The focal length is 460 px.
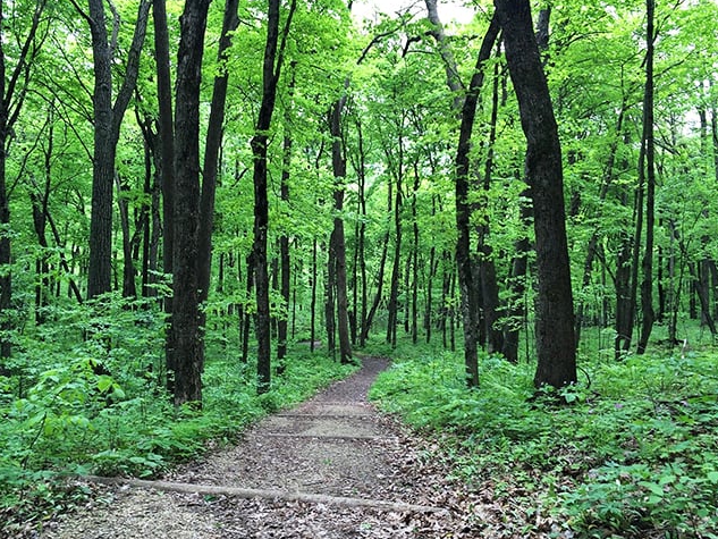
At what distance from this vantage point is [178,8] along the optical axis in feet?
47.7

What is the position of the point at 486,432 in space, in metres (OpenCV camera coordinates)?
(1.63, 2.10, 5.97)

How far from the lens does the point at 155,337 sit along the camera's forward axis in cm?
882

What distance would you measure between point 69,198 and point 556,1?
21.8 m

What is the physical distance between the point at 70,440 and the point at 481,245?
932 centimetres

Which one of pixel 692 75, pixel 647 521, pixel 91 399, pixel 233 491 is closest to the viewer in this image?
pixel 647 521

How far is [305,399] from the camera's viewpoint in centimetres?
1217

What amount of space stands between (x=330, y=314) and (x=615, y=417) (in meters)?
19.1

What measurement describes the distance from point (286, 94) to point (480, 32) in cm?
567

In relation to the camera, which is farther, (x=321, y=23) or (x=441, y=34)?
(x=441, y=34)

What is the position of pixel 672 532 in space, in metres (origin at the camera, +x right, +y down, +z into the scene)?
(1.96, 1.64, 2.92)

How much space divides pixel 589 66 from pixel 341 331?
13437mm

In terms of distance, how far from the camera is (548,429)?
5368 millimetres

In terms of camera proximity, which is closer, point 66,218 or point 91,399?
point 91,399

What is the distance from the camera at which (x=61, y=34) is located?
46.7ft

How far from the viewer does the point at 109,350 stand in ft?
26.2

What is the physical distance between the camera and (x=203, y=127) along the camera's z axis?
68.8 feet

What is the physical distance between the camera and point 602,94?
14388mm

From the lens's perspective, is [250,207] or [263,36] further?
[250,207]

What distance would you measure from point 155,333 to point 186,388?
1.49 metres

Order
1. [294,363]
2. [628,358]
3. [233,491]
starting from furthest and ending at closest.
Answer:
[294,363]
[628,358]
[233,491]

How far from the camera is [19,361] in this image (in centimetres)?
786

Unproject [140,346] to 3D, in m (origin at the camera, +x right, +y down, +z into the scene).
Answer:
(-3.97, 1.40, 8.39)
